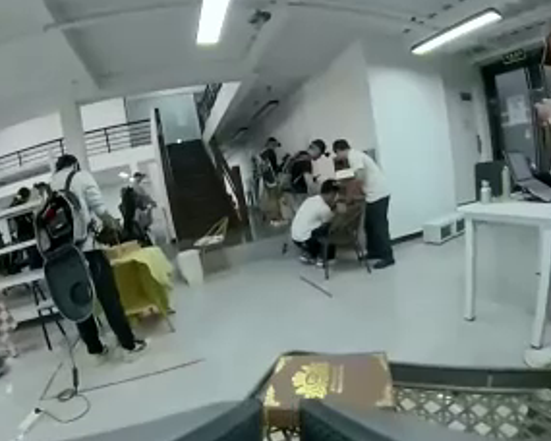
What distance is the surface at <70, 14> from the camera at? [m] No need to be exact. roughly 2.0 m
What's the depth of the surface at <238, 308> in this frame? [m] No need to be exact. roughly 2.6 m
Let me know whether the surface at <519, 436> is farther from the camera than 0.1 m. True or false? true
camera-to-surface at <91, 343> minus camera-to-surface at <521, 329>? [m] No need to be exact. roughly 0.5 m
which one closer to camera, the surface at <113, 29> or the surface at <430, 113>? the surface at <113, 29>
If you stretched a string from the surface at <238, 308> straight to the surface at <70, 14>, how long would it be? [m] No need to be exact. roughly 3.0 m
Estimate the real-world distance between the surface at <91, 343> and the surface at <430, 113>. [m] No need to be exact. roughly 4.9 m
